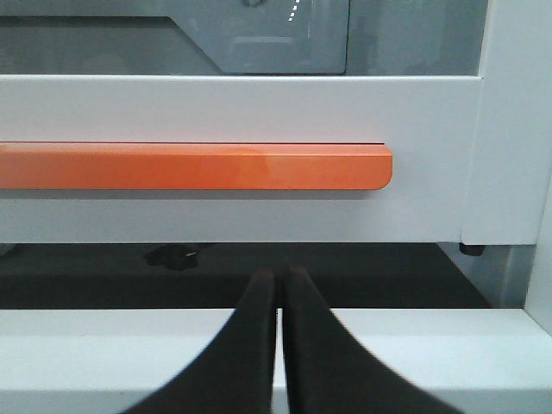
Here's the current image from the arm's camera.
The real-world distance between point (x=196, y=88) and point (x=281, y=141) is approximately 0.057 metres.
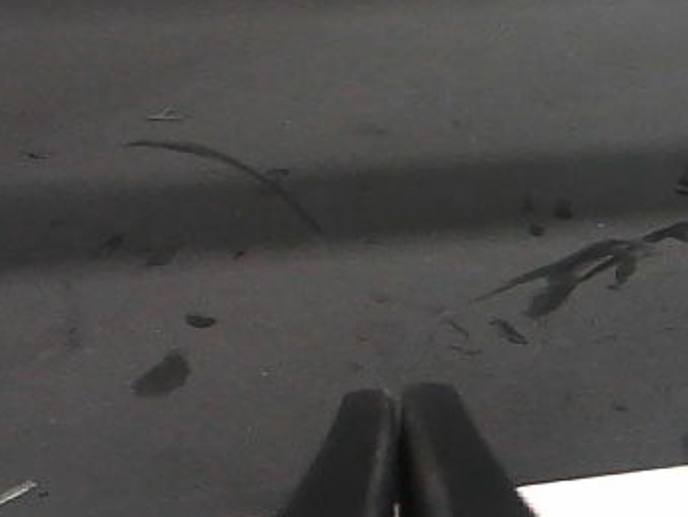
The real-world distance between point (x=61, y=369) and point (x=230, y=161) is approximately 0.195 metres.
